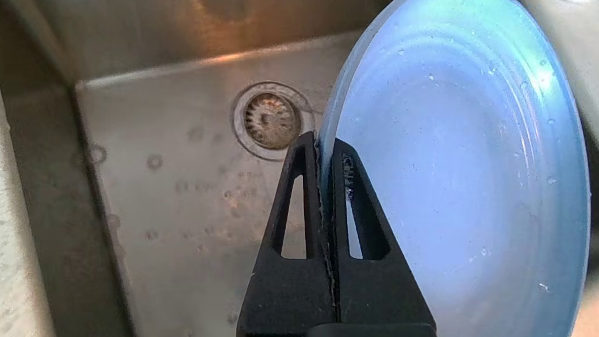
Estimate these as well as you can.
Give me the depth of the surface at (596,150). [centimetres] No need to be exact.
Answer:
~39 centimeters.
Give me the range from the camera to the surface at (30,150). [centimetres] No need to be exact.
Answer:
~27 centimeters.
In three-dimensional space, how far apart are the surface at (596,150) and the surface at (523,180) in centimetres? No need to be exact.
Answer:
~25 centimeters.
Order the surface at (398,111) and the surface at (193,157) by distance to the camera: which is closest?
Answer:
The surface at (398,111).
Say how much deeper the surface at (217,86) sits than the surface at (523,180). [centimetres] No need to be exact.
Answer:
~31 centimeters.
Distance of the surface at (193,157) relative to the surface at (217,86) in centimetres? No need to be exact.
Answer:
~11 centimeters.
Find the depth of the surface at (580,54). [centimetres] No need to be exact.
Answer:
~41 centimeters.
